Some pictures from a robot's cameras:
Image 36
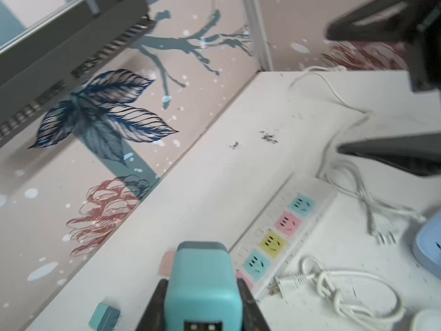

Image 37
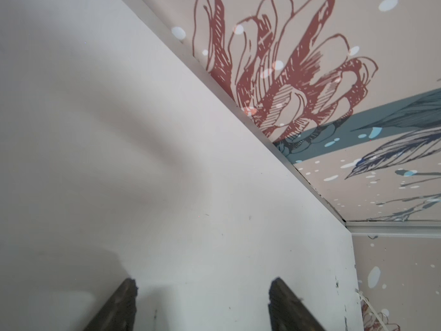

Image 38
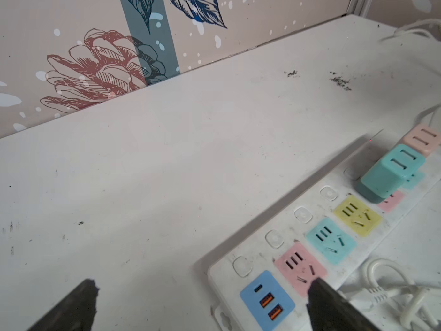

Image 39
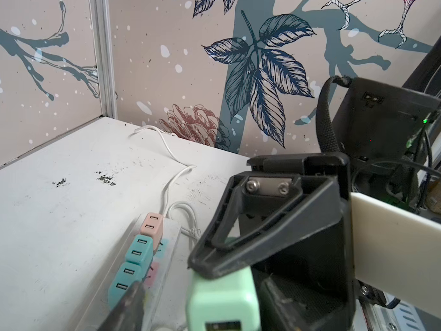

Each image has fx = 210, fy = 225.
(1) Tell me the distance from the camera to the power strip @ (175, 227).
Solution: 0.378 m
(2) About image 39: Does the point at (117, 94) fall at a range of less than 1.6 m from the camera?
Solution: yep
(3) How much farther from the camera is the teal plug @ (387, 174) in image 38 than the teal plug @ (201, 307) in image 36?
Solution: 0.146 m
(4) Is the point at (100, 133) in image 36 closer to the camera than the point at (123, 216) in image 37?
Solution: nope
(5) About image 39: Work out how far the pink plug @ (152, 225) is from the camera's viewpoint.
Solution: 0.310 m
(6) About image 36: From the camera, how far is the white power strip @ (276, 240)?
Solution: 0.369 m
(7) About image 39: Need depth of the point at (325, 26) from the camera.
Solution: 0.536 m
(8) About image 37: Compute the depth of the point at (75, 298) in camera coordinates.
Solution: 0.076 m
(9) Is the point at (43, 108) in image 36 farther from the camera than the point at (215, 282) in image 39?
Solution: yep
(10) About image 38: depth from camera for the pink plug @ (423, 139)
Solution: 0.235 m
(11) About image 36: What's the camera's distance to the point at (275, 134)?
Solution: 0.579 m
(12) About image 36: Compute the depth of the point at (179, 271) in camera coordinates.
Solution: 0.081 m
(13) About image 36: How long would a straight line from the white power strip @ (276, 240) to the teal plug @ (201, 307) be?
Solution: 0.323 m
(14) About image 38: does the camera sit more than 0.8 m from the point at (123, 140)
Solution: nope
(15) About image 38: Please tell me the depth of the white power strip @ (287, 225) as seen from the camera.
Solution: 0.229 m
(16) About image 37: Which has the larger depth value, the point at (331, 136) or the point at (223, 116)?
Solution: the point at (331, 136)
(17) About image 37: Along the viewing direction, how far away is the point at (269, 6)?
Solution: 0.165 m
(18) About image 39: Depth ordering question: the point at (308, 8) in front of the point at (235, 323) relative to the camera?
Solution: nope
